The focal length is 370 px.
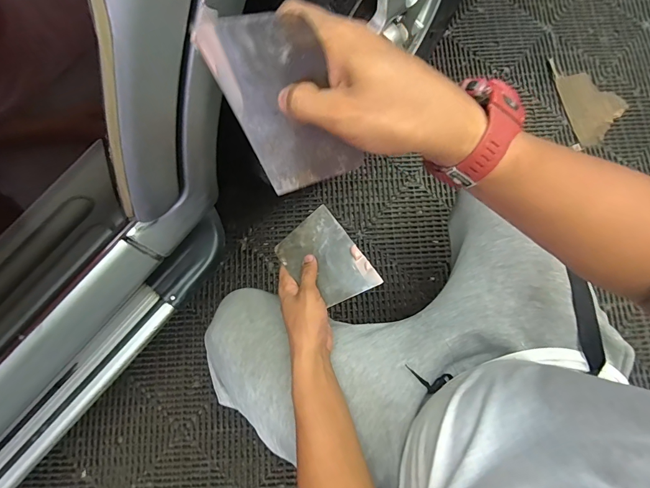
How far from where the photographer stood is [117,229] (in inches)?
17.39

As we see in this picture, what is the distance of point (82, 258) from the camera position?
1.425ft

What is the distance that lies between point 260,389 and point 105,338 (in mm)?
287

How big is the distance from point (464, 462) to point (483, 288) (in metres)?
0.260

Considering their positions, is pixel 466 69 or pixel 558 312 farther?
pixel 466 69

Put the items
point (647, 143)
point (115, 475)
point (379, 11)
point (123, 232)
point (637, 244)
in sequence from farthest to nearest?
point (647, 143), point (115, 475), point (379, 11), point (123, 232), point (637, 244)

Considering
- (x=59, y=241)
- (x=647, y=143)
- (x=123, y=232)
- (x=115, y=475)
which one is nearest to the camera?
(x=59, y=241)

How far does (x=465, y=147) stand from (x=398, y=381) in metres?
0.360

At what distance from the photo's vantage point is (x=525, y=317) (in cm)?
52.9

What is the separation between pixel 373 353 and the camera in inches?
20.60

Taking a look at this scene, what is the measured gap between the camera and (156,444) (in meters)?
0.813

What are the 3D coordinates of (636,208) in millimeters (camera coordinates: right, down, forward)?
(216, -25, 261)

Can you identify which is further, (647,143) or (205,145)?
(647,143)

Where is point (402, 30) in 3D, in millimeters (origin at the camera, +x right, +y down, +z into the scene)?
(135, -370, 654)

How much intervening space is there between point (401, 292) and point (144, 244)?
598mm

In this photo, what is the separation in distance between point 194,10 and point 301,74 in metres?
0.087

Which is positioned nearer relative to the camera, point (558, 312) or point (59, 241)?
point (59, 241)

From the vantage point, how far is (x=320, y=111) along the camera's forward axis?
0.784 feet

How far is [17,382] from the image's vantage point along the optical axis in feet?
1.715

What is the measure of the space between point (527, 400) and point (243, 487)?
664mm

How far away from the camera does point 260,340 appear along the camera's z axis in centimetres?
50.8

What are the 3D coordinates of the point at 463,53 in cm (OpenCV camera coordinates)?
(37.9, -52.3, 103.4)

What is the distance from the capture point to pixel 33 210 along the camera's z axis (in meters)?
0.304
